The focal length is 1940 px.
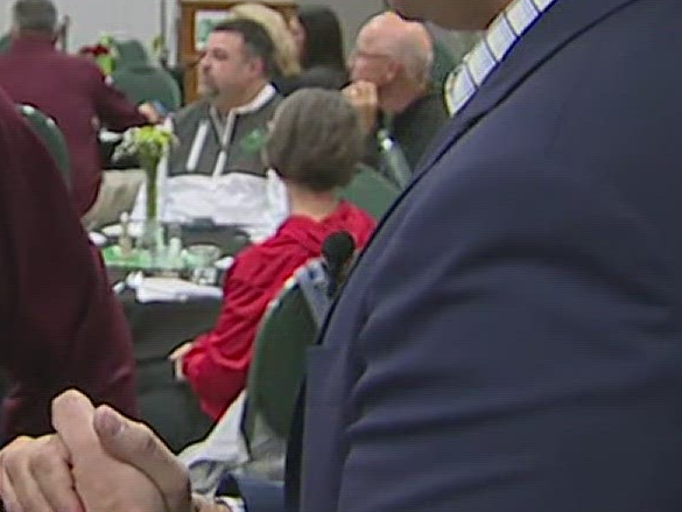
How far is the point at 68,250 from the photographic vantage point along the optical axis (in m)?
1.70

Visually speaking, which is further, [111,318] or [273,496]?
[111,318]

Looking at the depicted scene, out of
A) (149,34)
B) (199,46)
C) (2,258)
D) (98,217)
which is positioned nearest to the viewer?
(2,258)

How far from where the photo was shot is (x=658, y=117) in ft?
3.11

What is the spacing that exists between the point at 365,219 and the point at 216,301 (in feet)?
2.21

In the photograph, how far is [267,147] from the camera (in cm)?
429

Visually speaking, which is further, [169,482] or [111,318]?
[111,318]

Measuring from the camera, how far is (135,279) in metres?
4.96

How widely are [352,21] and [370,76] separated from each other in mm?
7288

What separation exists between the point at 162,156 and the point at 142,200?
30.4 inches

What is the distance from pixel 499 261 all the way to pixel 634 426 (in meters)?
0.09

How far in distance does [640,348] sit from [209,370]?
3156 millimetres

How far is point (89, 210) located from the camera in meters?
6.38

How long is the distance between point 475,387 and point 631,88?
0.17m

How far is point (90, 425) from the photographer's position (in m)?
1.15

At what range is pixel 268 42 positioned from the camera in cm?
652

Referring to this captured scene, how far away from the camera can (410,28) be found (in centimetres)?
598

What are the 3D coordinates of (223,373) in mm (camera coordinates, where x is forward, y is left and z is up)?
(4006, 242, -241)

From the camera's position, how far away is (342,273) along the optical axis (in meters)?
1.50

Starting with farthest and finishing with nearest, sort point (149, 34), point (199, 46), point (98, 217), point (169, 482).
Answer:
point (149, 34), point (199, 46), point (98, 217), point (169, 482)

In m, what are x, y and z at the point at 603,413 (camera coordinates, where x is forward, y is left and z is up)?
(0.91, -0.12, -0.07)

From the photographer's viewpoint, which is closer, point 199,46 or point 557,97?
point 557,97

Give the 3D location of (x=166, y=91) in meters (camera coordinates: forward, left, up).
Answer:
(9.53, 0.86, 0.81)
